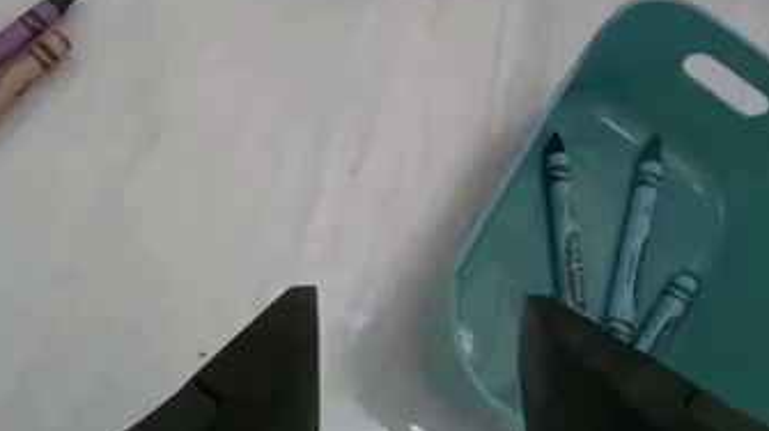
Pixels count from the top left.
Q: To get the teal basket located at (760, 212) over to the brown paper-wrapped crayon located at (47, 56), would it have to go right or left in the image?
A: left
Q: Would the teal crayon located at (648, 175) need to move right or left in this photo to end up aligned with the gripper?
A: left
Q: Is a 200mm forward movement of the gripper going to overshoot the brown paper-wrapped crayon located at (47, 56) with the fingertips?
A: Yes
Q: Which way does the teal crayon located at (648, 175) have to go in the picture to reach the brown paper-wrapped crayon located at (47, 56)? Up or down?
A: up
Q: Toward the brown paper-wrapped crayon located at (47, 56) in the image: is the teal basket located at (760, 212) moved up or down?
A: up
